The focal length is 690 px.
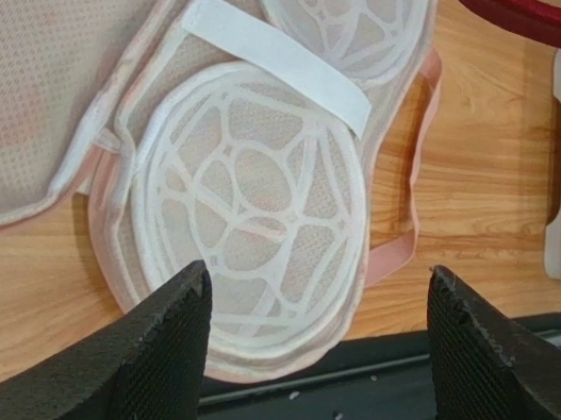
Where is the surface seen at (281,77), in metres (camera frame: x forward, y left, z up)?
(0.355, -0.001, 0.068)

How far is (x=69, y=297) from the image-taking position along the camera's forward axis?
317 millimetres

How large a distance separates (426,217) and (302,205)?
0.134 metres

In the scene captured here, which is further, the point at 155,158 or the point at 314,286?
the point at 314,286

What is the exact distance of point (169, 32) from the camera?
0.325 meters

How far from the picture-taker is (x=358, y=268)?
40.6 cm

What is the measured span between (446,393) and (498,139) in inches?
18.14

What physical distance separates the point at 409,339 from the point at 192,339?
0.382 meters

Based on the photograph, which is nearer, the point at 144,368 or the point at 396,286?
the point at 144,368

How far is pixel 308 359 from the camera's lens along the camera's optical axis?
0.375 metres

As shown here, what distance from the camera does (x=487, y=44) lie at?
1.737 ft

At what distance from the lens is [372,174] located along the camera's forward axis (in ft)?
1.418

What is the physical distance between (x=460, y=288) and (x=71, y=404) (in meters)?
0.076

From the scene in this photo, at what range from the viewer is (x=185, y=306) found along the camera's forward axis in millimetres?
120

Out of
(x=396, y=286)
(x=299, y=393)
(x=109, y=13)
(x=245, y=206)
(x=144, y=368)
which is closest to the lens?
(x=144, y=368)

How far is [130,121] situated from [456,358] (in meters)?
0.238

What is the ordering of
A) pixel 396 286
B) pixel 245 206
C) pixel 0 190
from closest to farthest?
1. pixel 0 190
2. pixel 245 206
3. pixel 396 286

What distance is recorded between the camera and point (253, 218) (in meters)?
0.380

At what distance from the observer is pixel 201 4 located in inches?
13.06

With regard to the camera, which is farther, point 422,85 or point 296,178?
point 422,85

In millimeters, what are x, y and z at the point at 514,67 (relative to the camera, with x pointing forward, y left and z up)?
(559, -195, 118)

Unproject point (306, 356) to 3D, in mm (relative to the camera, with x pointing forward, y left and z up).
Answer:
(373, -14, -79)

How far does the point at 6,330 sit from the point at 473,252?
35.4 cm
